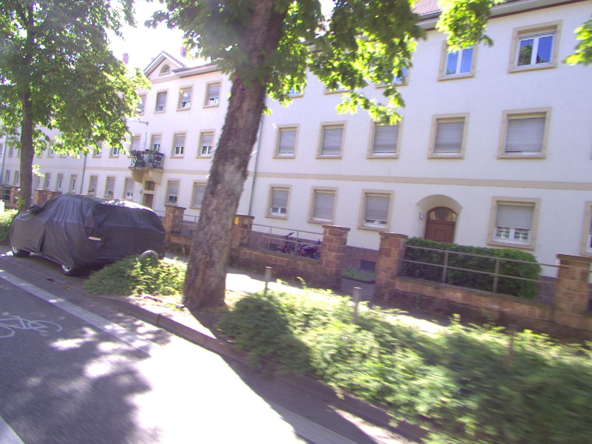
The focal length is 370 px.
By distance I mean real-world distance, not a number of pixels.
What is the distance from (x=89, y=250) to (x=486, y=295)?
797cm

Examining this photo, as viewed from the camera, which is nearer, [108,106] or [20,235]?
[20,235]

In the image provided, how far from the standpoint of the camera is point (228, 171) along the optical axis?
5945mm

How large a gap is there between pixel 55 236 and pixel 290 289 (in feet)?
17.1

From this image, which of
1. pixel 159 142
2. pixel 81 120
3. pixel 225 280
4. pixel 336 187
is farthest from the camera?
pixel 159 142

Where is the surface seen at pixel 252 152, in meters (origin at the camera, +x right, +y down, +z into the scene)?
(-0.71, -1.12, 6.23)

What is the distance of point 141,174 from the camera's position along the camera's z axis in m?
26.5

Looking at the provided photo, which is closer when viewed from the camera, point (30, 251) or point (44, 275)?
point (44, 275)

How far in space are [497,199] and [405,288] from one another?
673 centimetres

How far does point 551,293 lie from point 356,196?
26.6ft

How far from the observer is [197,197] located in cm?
2301

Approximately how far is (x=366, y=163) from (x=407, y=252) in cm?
774

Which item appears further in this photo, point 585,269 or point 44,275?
point 44,275

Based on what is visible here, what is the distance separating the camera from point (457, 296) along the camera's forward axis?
7.51 meters

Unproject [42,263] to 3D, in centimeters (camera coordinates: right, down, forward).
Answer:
(-603, 97, 915)

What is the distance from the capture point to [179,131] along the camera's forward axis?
24413mm

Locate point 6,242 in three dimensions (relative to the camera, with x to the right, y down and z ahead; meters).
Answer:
(-8.18, 0.56, 10.94)

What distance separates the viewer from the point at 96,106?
10602 mm

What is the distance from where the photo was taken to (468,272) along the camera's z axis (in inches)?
315

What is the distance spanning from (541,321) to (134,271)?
25.2ft

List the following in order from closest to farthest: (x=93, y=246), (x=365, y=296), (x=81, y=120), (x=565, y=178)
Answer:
1. (x=93, y=246)
2. (x=365, y=296)
3. (x=81, y=120)
4. (x=565, y=178)

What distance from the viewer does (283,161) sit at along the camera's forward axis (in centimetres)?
1885

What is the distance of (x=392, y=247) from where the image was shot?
852cm
